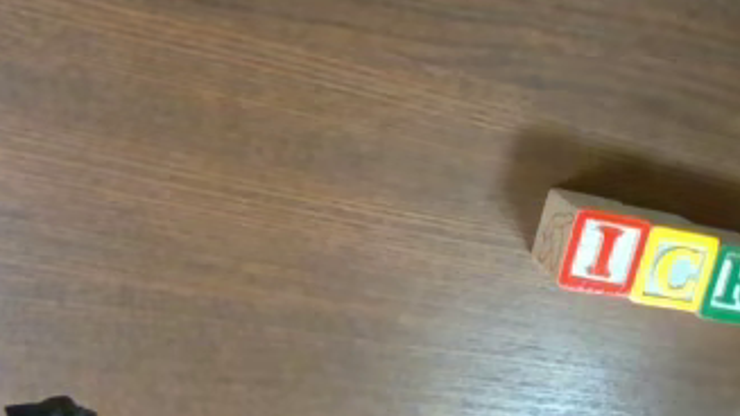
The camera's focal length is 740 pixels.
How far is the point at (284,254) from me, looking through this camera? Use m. 0.28m
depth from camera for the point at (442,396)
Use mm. 301mm
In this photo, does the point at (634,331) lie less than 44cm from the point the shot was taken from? Yes
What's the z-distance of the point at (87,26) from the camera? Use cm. 25cm
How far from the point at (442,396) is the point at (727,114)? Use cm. 16cm
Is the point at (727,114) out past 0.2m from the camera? Yes
